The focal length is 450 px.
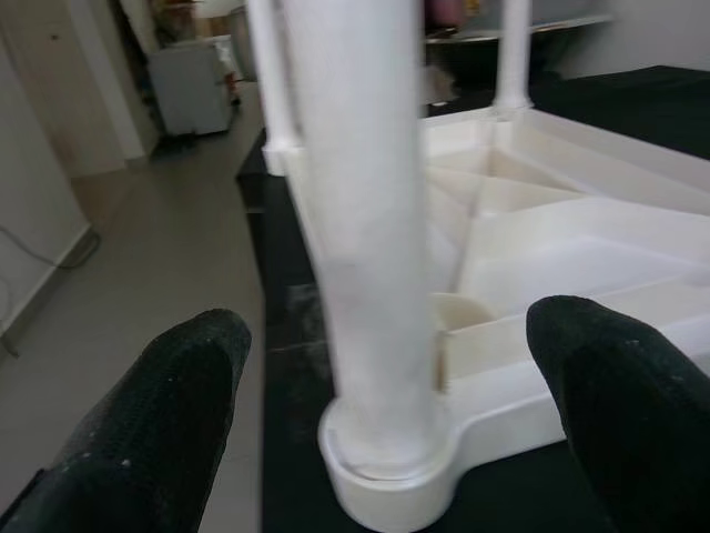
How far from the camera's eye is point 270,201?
1.731 ft

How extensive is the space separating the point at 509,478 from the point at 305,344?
147 millimetres

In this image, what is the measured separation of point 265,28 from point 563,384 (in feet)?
1.741

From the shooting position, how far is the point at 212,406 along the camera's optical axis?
0.079 m

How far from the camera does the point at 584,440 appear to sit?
80 millimetres

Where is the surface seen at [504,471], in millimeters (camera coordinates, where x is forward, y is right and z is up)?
(207, 62, -92)

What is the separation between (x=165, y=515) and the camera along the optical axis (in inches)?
2.46

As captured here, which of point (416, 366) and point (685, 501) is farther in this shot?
point (416, 366)

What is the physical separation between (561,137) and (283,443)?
450 mm

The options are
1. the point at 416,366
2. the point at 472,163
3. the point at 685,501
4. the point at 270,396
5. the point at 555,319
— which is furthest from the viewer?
the point at 472,163

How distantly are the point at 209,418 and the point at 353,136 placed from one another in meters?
0.073

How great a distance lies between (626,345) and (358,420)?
113mm

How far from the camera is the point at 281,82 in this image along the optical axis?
54.4cm

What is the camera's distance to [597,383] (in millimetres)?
76

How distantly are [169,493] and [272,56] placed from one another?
54.3 cm

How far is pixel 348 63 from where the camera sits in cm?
10.7

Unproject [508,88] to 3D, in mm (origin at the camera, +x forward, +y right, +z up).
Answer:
(610, 190, 237)

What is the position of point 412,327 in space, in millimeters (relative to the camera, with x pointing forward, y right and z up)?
(143, 15, -19)

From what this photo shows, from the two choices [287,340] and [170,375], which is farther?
[287,340]

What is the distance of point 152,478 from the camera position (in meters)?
0.061

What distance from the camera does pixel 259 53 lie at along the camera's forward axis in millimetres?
524

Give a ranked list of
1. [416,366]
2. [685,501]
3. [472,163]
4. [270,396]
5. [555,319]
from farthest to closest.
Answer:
[472,163] → [270,396] → [416,366] → [555,319] → [685,501]
